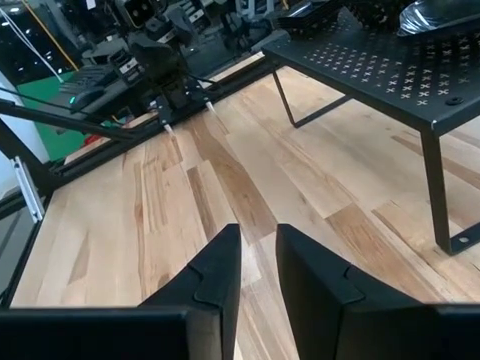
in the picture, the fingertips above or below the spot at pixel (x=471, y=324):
above
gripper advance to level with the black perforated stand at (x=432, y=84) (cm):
14
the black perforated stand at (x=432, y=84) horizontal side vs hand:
right
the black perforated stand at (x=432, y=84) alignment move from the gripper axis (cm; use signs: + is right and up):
13, 4
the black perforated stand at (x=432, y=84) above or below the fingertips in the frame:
above
